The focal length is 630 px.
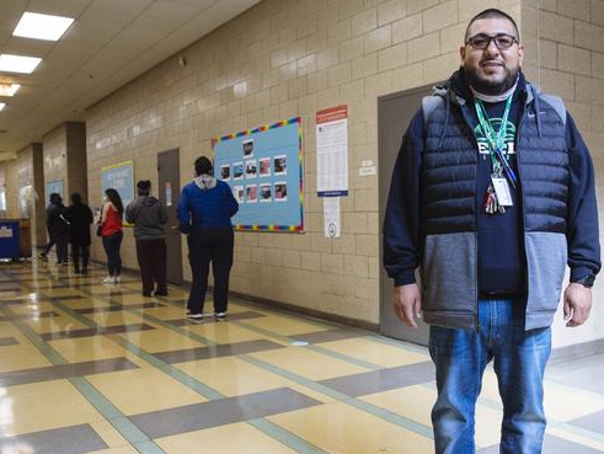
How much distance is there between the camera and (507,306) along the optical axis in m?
1.90

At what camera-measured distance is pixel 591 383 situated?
3.59 m

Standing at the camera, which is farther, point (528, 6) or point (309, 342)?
point (309, 342)

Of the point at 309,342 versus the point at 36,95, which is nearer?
the point at 309,342

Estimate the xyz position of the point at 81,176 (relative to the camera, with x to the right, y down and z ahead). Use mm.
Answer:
(-5174, -1179, 14901)

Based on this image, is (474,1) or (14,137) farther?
(14,137)

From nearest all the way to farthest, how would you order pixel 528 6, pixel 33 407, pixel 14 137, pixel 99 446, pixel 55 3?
1. pixel 99 446
2. pixel 33 407
3. pixel 528 6
4. pixel 55 3
5. pixel 14 137

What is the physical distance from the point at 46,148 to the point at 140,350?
45.2 ft

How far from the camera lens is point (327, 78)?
566 cm

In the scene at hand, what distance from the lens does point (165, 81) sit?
29.8ft

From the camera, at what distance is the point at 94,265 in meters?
12.2

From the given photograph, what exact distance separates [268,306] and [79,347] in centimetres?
233

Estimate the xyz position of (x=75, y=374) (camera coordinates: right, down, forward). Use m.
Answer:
(-1.42, 0.93, 3.94)

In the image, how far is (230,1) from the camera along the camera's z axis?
672 cm

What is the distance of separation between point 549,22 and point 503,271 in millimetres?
2813

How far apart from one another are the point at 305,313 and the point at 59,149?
11381 millimetres

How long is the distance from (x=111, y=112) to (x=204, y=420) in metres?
9.45

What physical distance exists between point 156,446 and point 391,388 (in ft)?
4.67

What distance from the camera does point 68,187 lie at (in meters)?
14.7

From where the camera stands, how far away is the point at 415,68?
4.66 m

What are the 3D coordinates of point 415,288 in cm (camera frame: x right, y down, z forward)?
(36, 20, 199)

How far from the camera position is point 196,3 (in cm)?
677

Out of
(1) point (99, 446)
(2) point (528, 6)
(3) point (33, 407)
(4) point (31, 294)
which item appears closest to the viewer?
(1) point (99, 446)
